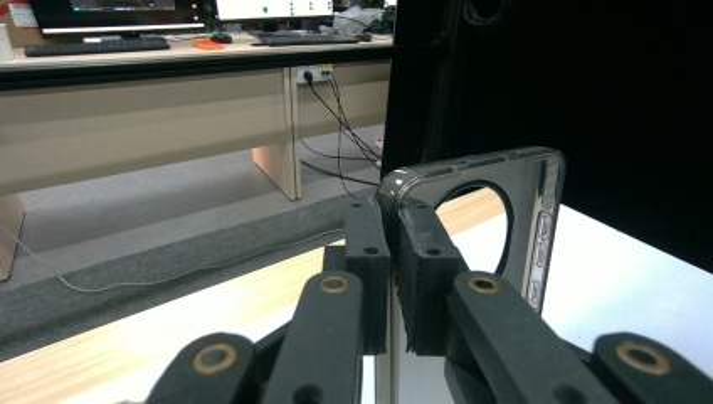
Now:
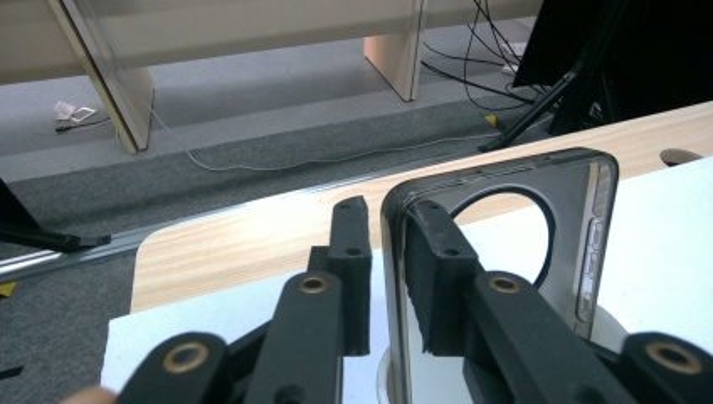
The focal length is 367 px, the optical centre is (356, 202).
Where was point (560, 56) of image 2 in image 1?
[409, 154]
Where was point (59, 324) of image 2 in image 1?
out of view
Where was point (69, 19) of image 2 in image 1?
out of view
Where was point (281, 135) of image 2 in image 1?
[169, 246]
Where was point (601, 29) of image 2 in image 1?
[430, 133]
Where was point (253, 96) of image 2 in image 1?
[140, 210]
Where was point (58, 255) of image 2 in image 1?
out of view
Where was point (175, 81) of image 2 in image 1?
[52, 202]
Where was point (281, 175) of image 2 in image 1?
[168, 287]
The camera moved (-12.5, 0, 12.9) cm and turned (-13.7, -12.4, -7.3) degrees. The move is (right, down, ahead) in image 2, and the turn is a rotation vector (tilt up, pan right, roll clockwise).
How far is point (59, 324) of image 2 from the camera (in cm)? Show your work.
In image 1: out of view, so can't triangulate
Estimated depth ≈ 98.7 cm
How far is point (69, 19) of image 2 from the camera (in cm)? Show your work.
In image 1: out of view, so can't triangulate
Estimated depth ≈ 113.3 cm
